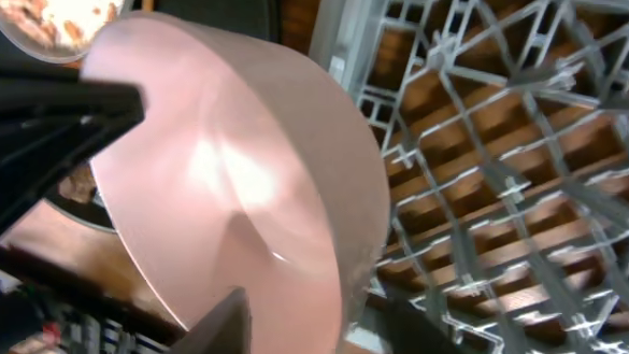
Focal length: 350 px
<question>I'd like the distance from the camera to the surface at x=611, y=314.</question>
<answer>0.241 m</answer>
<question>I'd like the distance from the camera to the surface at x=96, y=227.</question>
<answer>0.360 m</answer>
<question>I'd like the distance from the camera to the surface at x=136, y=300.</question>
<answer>0.394 m</answer>
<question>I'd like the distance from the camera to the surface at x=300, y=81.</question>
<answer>0.101 m</answer>
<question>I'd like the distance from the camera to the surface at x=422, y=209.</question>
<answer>0.267 m</answer>
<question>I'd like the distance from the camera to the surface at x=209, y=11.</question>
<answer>0.286 m</answer>
